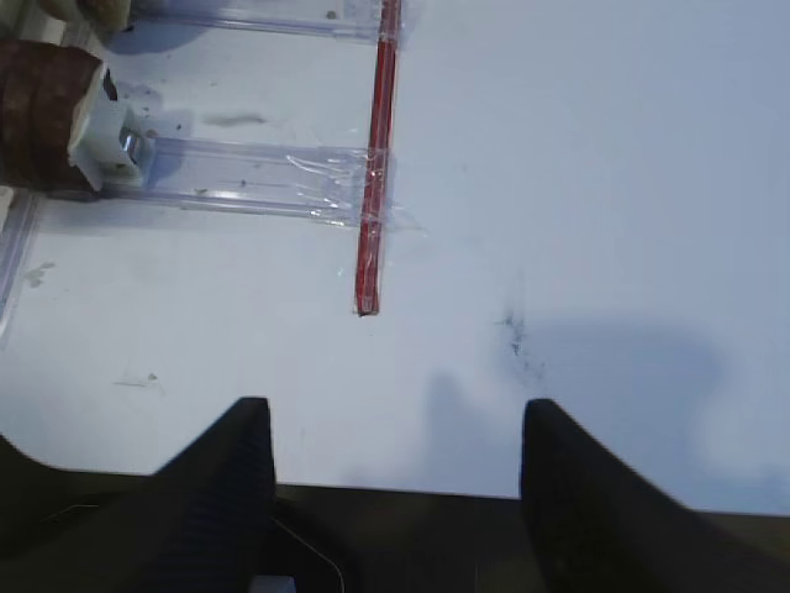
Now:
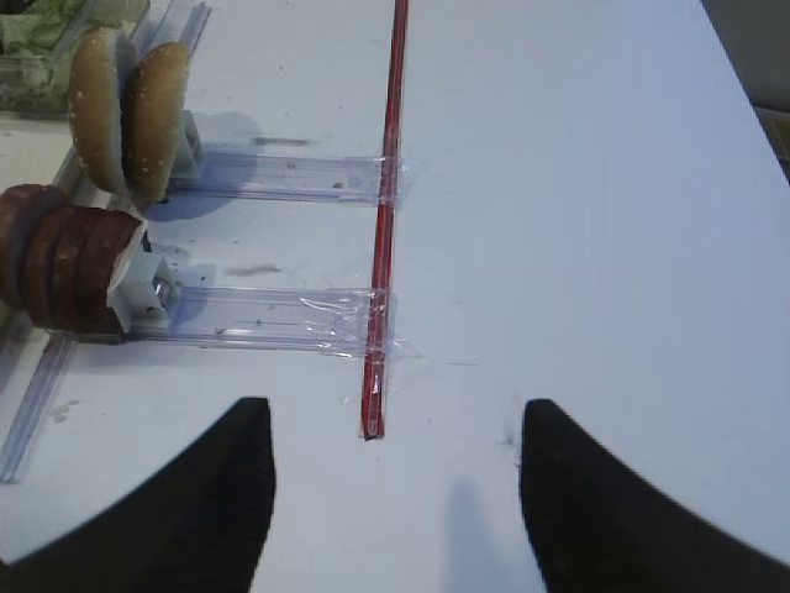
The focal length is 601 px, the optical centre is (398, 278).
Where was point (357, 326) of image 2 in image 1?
[352, 192]
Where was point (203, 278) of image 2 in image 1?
[179, 127]
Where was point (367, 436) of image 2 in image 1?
[361, 312]
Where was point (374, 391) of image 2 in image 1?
[369, 264]
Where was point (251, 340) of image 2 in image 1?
[235, 203]
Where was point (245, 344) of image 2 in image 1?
[229, 207]
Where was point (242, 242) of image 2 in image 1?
[221, 85]
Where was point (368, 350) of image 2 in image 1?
[363, 219]
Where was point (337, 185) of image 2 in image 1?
[331, 15]
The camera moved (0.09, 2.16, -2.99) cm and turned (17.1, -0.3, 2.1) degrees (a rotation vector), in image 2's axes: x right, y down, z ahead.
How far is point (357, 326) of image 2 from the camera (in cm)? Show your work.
In image 1: (352, 192)
Lens distortion: small
Without the rotation = (352, 192) rotated by (-17.1, 0.3, -2.1) degrees = (355, 374)
Disparity in y = 374 - 326 = 48 px
Pixels from centre = 374 - 278 = 96 px
Depth = (focal length * move down - pixels from centre * move ahead) / disparity = (601 * 2.16 - 96 * (-2.99)) / 48 = (1298.16 - (-287.04)) / 48 = 1585.2 / 48 = 33.0 cm
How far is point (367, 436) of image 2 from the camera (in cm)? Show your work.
In image 1: (361, 312)
Lens distortion: small
Without the rotation = (361, 312) rotated by (-17.1, 0.3, -2.1) degrees = (367, 502)
Disparity in y = 502 - 436 = 66 px
Pixels from centre = 502 - 278 = 224 px
Depth = (focal length * move down - pixels from centre * move ahead) / disparity = (601 * 2.16 - 224 * (-2.99)) / 66 = (1298.16 - (-669.76)) / 66 = 1967.92 / 66 = 29.8 cm
